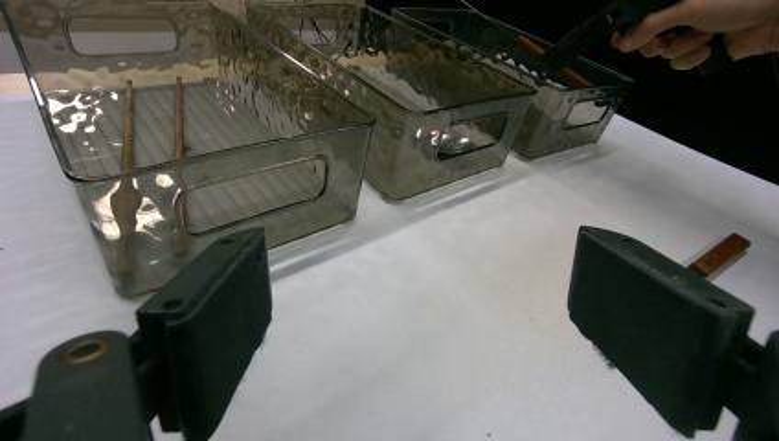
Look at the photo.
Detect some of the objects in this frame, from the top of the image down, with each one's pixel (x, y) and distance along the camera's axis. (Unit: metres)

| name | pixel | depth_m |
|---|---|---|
| brown wooden chopstick | [179, 101] | 0.353 |
| clear gray plastic bin | [575, 109] | 0.395 |
| clear gray plastic bin | [441, 114] | 0.275 |
| clear gray plastic bin | [177, 129] | 0.317 |
| brown wooden stick | [125, 201] | 0.169 |
| brown wooden stick | [179, 243] | 0.198 |
| brown wooden stick | [733, 245] | 0.337 |

